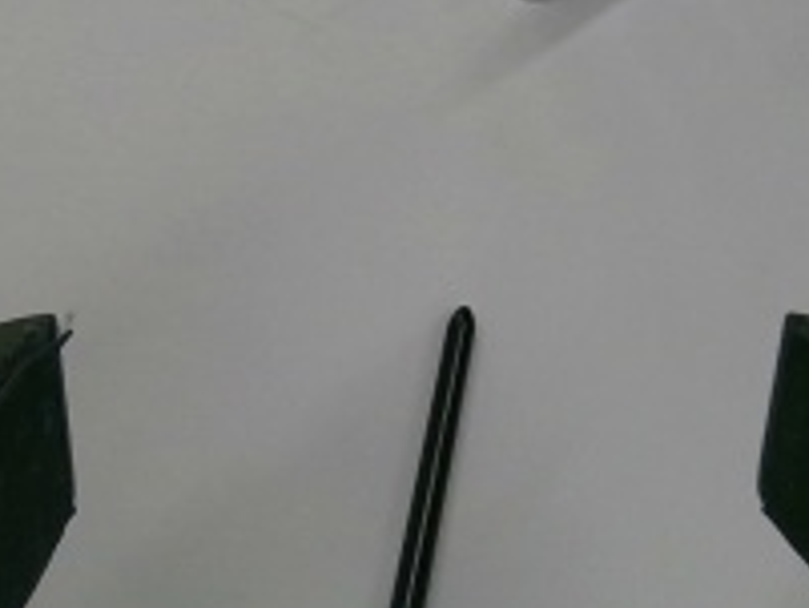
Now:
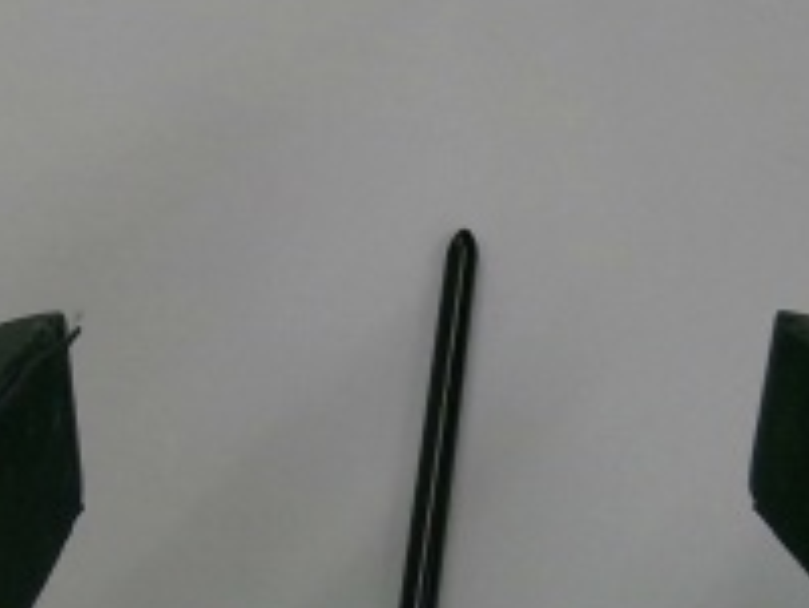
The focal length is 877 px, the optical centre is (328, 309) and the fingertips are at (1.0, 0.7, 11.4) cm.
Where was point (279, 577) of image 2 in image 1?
[272, 605]
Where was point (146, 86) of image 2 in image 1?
[178, 162]
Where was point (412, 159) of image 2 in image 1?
[419, 241]
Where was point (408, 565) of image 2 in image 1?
[394, 598]
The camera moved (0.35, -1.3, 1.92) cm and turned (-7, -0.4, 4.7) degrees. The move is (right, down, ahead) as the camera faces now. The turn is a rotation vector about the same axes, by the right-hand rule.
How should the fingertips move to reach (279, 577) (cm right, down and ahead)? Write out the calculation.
In image 1: (272, 605)
Lens distortion: small
Corrected for the turn = (272, 605) rotated by (7, 0.4, -4.7) degrees = (299, 493)
Parallax in y = 493 − 577 = -84 px
Pixels from centre = 493 − 309 = 184 px
Depth = (focal length × move down − pixels from centre × move ahead) ÷ parallax = (877 × (-1.3) − 184 × 1.92) ÷ (-84) = (-1140.1 − 353.28) ÷ (-84) = -1493.38 ÷ (-84) = 17.8 cm
Right of the camera = (x − centre x) × depth ÷ focal length = (279 − 328) × 17.8 ÷ 877 = -1.0 cm
Down from the camera = (y − centre y) × depth ÷ focal length = (577 − 309) × 17.8 ÷ 877 = 5.4 cm
Offset = (right, down, depth) − fingertips = (-1.0, 5.4, 17.8) − (1.0, 0.7, 11.4) = (-2.0, 4.7, 6.4) cm
Between the fingers? no
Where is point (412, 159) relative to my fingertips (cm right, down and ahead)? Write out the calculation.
In image 1: (419, 241)
Lens distortion: small
Corrected for the turn = (419, 241) rotated by (7, 0.4, -4.7) degrees = (416, 124)
Parallax in y = 124 − 159 = -35 px
Pixels from centre = 124 − 309 = -185 px
Depth = (focal length × move down − pixels from centre × move ahead) ÷ parallax = (877 × (-1.3) − (-185) × 1.92) ÷ (-35) = (-1140.1 − (-355.2)) ÷ (-35) = -784.9 ÷ (-35) = 22.4 cm
Right of the camera = (x − centre x) × depth ÷ focal length = (412 − 328) × 22.4 ÷ 877 = 2.1 cm
Down from the camera = (y − centre y) × depth ÷ focal length = (159 − 309) × 22.4 ÷ 877 = -3.8 cm
Offset = (right, down, depth) − fingertips = (2.1, -3.8, 22.4) − (1.0, 0.7, 11.4) = (1.1, -4.5, 11.0) cm
Between the fingers? no
